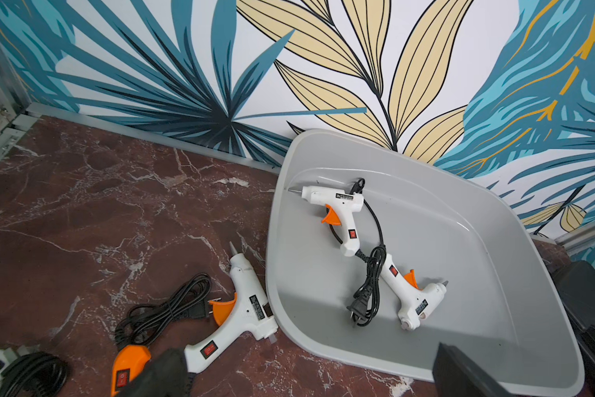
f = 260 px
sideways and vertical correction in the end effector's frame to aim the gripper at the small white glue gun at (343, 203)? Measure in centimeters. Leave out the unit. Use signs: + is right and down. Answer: 5.5, 10.0
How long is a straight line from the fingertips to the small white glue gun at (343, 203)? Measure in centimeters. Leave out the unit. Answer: 34.2
